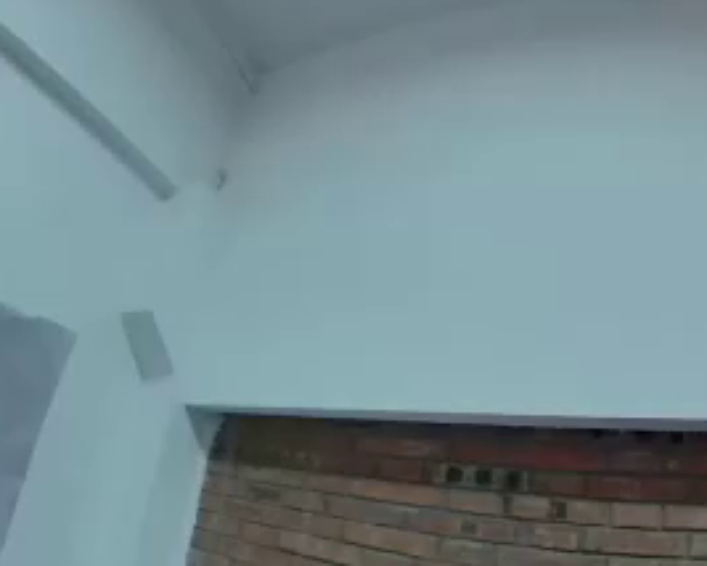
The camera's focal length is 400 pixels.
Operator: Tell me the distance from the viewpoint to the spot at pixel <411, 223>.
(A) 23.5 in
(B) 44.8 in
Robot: B
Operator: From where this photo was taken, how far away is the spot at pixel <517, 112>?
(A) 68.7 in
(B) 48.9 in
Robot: B
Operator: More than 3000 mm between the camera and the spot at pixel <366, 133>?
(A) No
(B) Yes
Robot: A
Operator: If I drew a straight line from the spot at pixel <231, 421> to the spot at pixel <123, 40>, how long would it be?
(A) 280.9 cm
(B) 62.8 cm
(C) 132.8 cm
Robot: C
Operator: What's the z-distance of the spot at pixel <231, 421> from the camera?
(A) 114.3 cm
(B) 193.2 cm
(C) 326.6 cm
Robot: A
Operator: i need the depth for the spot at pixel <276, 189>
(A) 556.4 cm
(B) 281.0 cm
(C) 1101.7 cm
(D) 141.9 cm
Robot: D
